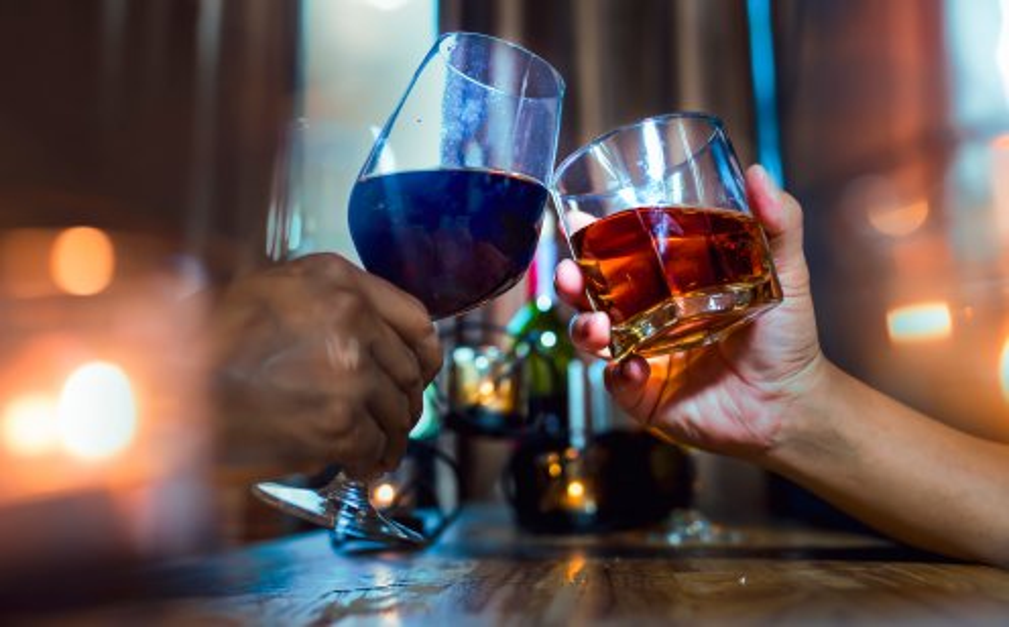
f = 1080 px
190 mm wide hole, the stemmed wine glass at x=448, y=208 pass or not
yes
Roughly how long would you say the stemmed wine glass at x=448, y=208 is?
~211 mm
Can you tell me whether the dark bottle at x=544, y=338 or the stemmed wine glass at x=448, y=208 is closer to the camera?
the stemmed wine glass
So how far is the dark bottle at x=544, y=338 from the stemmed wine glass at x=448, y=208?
~384 mm
